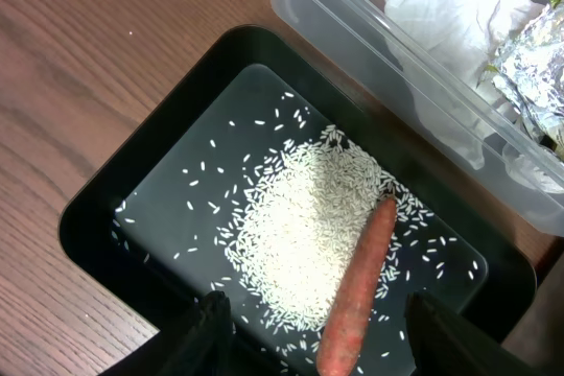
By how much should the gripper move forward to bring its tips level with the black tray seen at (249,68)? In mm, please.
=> About 193 mm along the axis.
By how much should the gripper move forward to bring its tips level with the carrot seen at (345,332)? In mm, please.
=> About 90 mm along the axis.
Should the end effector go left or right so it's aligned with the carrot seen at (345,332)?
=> Right, that's it.
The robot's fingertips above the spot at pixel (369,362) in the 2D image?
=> Yes.
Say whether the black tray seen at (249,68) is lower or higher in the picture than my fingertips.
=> In the picture, the black tray seen at (249,68) appears higher than the fingertips.
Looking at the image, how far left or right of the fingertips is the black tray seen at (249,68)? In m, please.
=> Best guess: 0.049 m to the left.
